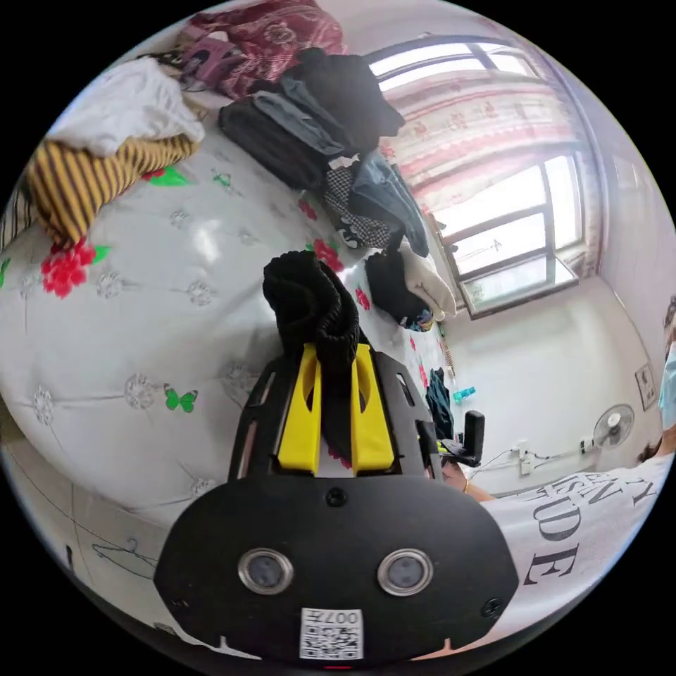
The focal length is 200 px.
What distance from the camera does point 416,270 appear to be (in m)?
0.683

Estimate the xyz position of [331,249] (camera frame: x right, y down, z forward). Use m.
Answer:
(-0.027, -0.282, 0.558)

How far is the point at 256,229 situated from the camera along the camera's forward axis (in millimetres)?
327

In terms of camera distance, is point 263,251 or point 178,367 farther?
point 263,251

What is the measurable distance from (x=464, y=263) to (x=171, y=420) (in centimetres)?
288.8

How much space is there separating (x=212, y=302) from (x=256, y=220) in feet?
0.710

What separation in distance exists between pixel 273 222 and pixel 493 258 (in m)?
2.789

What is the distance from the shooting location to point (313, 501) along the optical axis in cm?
4.4

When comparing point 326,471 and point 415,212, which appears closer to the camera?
point 326,471

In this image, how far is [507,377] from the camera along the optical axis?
1742 millimetres

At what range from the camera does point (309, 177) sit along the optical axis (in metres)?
0.461

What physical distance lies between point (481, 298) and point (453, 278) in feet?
1.627

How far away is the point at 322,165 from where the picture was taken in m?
0.456

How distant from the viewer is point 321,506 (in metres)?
0.043

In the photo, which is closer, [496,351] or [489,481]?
[489,481]

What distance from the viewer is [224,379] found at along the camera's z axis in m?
0.218

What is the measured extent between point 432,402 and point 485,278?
2.130 meters

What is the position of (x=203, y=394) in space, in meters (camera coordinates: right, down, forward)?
(-0.157, 0.059, 0.190)

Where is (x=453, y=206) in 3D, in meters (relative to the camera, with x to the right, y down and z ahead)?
(1.225, -1.477, 1.630)

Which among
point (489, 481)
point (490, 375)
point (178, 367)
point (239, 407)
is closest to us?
point (178, 367)

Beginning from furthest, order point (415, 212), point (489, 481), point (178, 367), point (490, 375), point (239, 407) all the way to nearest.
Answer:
1. point (490, 375)
2. point (489, 481)
3. point (415, 212)
4. point (239, 407)
5. point (178, 367)

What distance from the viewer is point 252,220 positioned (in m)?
0.322

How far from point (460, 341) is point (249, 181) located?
2.686 m
